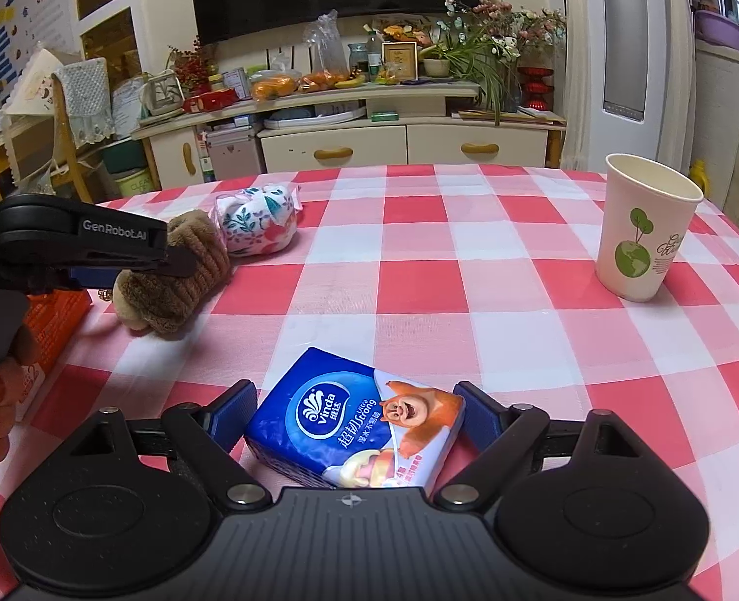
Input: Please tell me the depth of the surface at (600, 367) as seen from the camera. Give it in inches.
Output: Somewhere near 6.3 inches.
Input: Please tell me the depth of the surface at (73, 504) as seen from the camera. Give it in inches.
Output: Somewhere near 1.6 inches.
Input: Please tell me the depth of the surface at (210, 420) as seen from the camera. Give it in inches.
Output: Somewhere near 3.6 inches.
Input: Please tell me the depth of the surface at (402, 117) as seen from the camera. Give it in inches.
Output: Somewhere near 44.5 inches.
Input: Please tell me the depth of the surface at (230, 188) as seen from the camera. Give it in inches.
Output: Somewhere near 15.3 inches.
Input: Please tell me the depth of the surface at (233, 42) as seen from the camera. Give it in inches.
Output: Somewhere near 45.8 inches.
